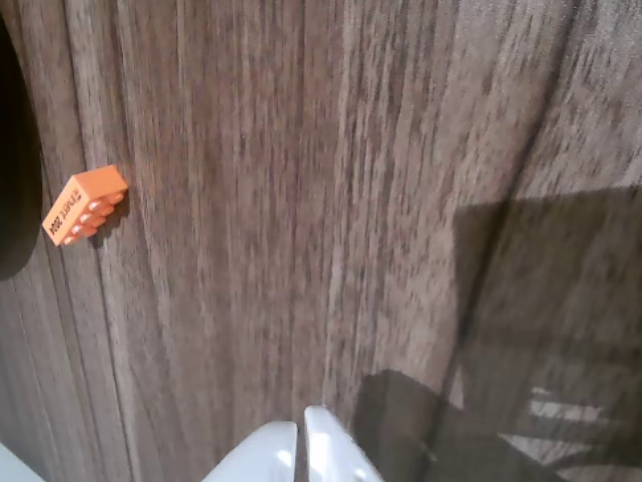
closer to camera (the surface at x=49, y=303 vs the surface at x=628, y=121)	the surface at x=628, y=121
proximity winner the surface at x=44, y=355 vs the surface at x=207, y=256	the surface at x=207, y=256
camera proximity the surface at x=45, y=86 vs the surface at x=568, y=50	the surface at x=568, y=50
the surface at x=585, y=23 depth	3.6 inches
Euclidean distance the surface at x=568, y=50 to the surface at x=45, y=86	6.8 inches
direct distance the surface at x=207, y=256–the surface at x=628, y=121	4.5 inches
